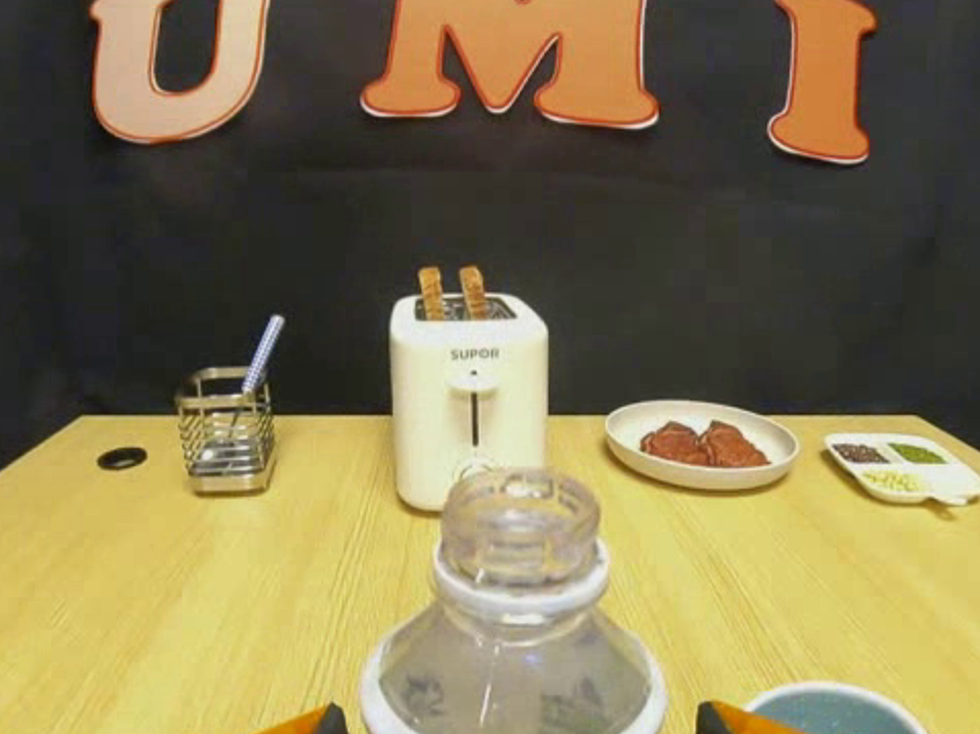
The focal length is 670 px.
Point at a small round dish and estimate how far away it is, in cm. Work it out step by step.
Location: (641, 414)
Opposite edges: (606, 432), (795, 459)
Size in the image = √((795 − 606)² + (459 − 432)²) = 191 px
True size ≈ 18.6 cm
Distance from the camera = focal length × true size / size in the image = 670 × 18.6 / 191 = 65.2 cm
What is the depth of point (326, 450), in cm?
58.4
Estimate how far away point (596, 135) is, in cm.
66.3
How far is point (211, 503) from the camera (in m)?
0.48
